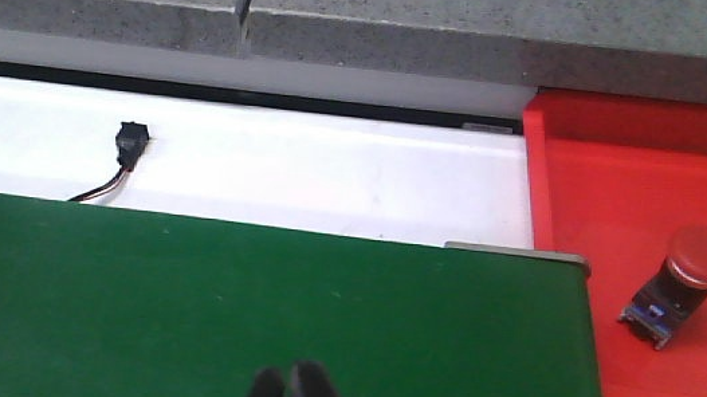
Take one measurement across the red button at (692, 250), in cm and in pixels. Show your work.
Real span ≈ 3.3 cm
Edges: (692, 225), (692, 283)
Span in pixels = 283 − 225 = 58 px
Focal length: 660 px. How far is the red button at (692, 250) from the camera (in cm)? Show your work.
Depth = focal length × real span / span in pixels = 660 × 3.3 / 58 = 37.6 cm
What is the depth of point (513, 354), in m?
0.332
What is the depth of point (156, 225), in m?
0.380
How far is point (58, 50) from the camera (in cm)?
54.0
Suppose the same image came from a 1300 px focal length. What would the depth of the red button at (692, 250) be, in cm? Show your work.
Depth = focal length × real span / span in pixels = 1300 × 3.3 / 58 = 74.0 cm
